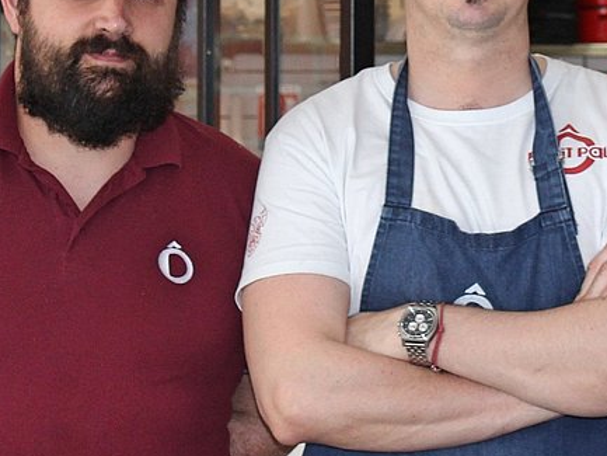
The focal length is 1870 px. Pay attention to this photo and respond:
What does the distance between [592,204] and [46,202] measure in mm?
644

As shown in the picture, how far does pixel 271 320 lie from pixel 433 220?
0.22 metres

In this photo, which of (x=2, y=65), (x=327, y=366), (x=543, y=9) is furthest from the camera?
(x=543, y=9)

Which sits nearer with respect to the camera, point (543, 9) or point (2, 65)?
point (2, 65)

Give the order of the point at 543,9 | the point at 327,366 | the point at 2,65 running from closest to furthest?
1. the point at 327,366
2. the point at 2,65
3. the point at 543,9

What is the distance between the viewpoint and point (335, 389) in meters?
2.07

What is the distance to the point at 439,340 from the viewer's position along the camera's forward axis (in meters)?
2.07

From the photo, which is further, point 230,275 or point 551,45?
point 551,45

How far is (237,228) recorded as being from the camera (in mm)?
2305

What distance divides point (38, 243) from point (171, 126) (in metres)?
0.25

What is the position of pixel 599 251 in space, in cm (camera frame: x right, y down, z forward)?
(34, 3, 215)

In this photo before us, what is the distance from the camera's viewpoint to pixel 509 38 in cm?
219

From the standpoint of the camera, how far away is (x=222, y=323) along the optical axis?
88.5 inches

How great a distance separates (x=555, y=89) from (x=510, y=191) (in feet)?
0.53

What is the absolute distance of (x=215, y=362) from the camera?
2.25 meters

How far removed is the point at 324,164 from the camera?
220 cm

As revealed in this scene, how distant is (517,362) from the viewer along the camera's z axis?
204 cm

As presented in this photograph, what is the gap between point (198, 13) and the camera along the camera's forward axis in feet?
12.1

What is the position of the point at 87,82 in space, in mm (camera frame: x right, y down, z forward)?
(-256, -174, 2251)

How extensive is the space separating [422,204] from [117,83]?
1.32 feet

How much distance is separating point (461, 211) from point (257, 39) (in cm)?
147

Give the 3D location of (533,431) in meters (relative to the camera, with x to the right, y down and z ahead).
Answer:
(0.26, 0.23, 2.11)

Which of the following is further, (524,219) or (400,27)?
(400,27)
